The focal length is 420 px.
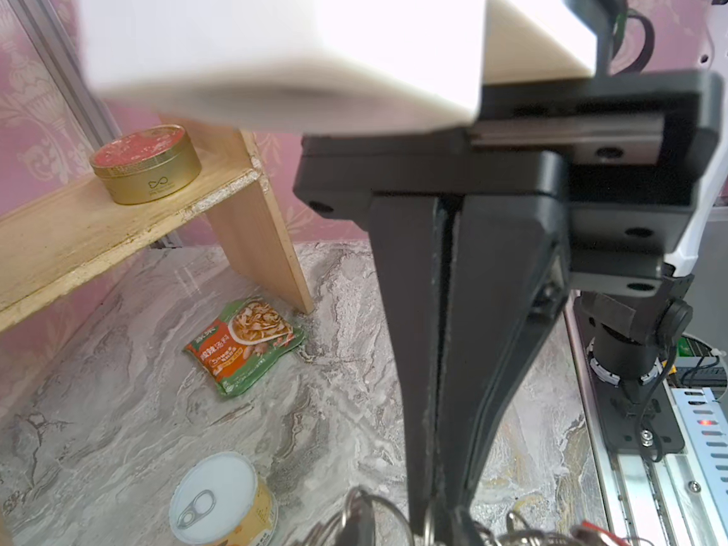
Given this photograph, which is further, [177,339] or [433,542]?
[177,339]

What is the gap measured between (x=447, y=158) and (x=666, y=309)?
337 millimetres

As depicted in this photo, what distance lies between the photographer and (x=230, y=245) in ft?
2.229

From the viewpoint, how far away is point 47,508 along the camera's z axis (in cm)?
48.2

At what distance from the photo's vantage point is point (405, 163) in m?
0.103

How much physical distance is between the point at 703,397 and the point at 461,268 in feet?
1.527

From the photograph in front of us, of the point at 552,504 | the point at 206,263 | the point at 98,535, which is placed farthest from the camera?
the point at 206,263

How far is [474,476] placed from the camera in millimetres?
106

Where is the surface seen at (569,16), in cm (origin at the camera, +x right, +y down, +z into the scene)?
(3.8, -4.4, 7.6)

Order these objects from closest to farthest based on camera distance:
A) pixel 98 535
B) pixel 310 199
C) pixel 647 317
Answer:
pixel 310 199
pixel 647 317
pixel 98 535

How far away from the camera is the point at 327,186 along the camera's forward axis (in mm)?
114

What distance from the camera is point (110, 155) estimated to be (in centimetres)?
47.7

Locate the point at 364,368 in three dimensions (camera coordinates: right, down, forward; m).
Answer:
(0.003, 0.110, 0.526)

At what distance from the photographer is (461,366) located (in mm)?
95

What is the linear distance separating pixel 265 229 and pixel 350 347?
178mm

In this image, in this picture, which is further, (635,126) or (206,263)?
(206,263)

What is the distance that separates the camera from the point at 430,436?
0.099m

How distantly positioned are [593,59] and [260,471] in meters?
0.465

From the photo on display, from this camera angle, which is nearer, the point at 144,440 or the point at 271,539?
the point at 271,539

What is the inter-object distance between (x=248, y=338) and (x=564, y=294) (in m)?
0.512

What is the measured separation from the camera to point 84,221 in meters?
0.466

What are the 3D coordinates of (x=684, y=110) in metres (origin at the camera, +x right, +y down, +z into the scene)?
(0.065, -0.031, 0.081)

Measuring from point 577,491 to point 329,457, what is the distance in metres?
0.245
